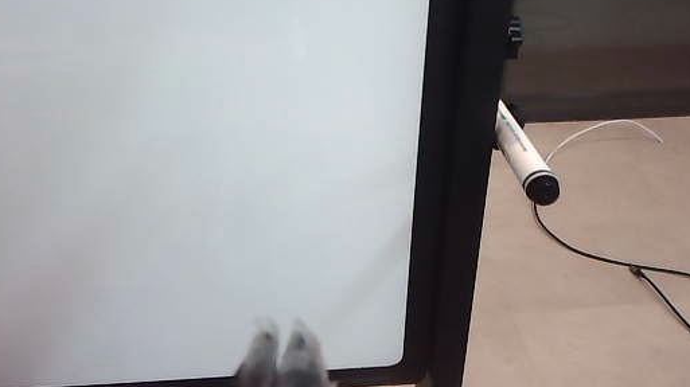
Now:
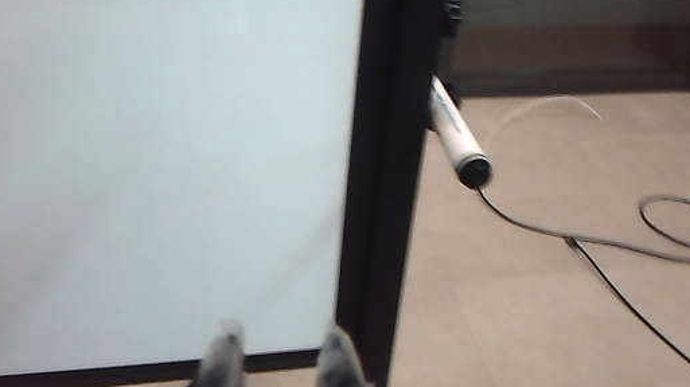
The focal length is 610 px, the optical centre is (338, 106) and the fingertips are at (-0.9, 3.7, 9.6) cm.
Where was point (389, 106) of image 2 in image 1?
[455, 127]
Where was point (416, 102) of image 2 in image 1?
[480, 123]
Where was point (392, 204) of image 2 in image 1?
[461, 224]
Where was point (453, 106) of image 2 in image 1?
[517, 125]
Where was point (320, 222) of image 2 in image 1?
[387, 243]
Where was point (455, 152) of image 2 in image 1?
[521, 168]
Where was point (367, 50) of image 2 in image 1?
[433, 73]
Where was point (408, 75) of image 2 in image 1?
[472, 97]
